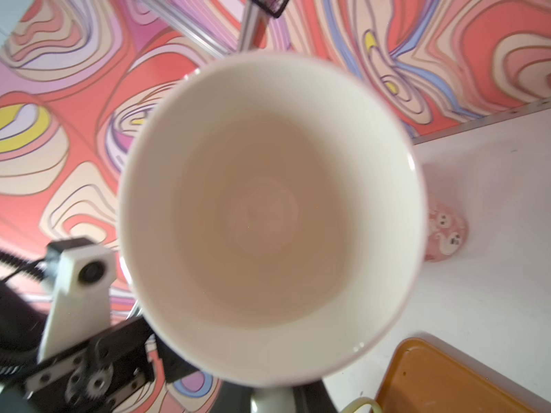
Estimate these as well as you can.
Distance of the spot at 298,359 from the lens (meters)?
Close to 0.071 m.
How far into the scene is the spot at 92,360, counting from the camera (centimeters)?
I'd estimate 18.8 cm.
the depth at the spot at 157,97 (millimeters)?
It's roughly 625 mm from the lens.
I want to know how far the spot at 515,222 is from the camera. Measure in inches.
It's roughly 12.0 in from the lens.
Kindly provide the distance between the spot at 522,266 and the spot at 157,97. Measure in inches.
Around 30.8 in, point to point.
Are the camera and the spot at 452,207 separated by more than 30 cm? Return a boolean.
true
